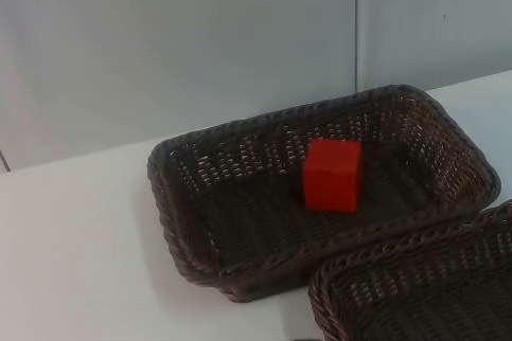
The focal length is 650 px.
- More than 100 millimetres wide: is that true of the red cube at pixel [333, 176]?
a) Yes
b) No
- b) No
